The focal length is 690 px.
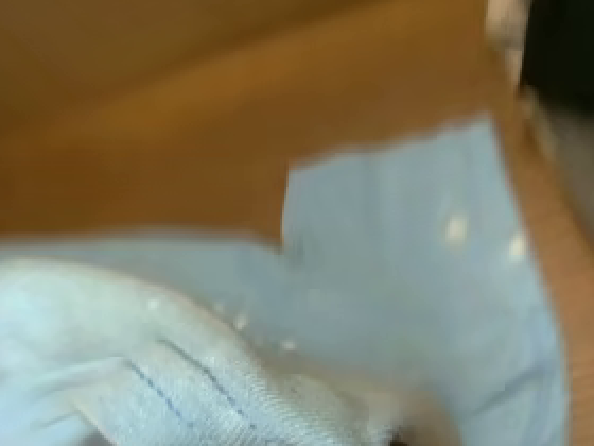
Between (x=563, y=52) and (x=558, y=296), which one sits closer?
(x=563, y=52)

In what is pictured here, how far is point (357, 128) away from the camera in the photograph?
0.62 meters

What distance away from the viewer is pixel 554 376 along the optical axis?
493mm

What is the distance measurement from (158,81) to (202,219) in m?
0.17

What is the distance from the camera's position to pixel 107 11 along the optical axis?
0.63m

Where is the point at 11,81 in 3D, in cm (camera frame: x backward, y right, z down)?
(-68.8, -27.2, -13.6)

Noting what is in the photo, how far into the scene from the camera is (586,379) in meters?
0.49

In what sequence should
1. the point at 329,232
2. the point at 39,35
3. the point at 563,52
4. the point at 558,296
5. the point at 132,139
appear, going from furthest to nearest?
the point at 132,139 > the point at 39,35 > the point at 329,232 > the point at 558,296 > the point at 563,52

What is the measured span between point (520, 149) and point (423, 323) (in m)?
0.17

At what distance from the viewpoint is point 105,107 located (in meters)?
0.71

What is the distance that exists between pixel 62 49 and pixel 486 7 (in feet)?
1.30

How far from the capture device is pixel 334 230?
0.59 m

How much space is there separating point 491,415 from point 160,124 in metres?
0.41

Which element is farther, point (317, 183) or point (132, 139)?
point (132, 139)

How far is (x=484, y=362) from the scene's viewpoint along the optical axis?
0.51m

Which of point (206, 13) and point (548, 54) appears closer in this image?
point (548, 54)

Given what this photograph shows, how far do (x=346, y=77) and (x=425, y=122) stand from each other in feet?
0.30

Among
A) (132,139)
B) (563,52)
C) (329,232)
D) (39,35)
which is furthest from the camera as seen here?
(132,139)

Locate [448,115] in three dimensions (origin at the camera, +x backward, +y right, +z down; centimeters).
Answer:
(-59.7, 13.4, -9.4)

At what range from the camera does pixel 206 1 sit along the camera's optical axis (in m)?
0.64

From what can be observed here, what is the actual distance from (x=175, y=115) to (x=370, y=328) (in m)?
0.29

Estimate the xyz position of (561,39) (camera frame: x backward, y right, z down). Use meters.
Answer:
(-0.456, 0.181, -0.126)

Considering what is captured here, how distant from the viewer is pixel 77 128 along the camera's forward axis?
0.71 metres
